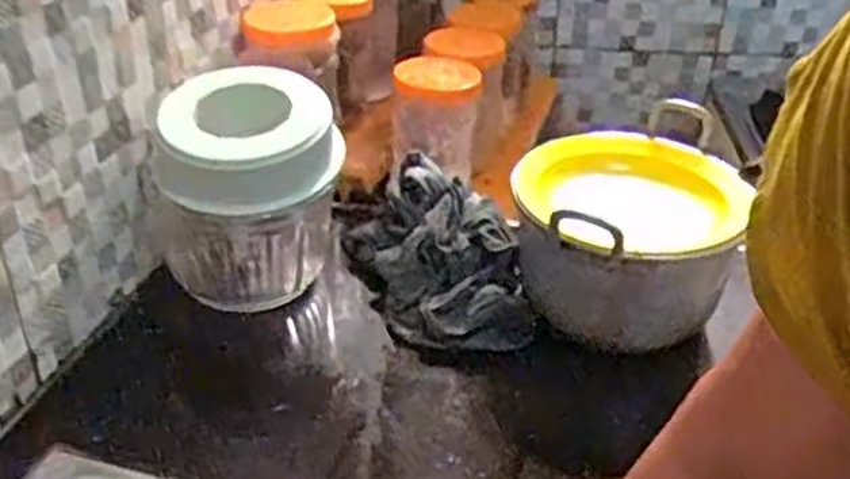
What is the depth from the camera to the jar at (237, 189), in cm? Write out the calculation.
Edge pixels: (248, 66), (248, 313)
Real size across the line of sight ≈ 23.0 cm
Size in the image = 313 - 66 = 247 px
Focal length ≈ 900 px
Depth = focal length × real size / size in the image = 900 × 23.0 / 247 = 83.8 cm
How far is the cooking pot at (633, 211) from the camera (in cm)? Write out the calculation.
Edge pixels: (662, 100), (660, 348)
Real size across the line of sight ≈ 22.6 cm
Size in the image = √((662 - 660)² + (348 - 100)²) = 248 px
Depth = focal length × real size / size in the image = 900 × 22.6 / 248 = 82.0 cm
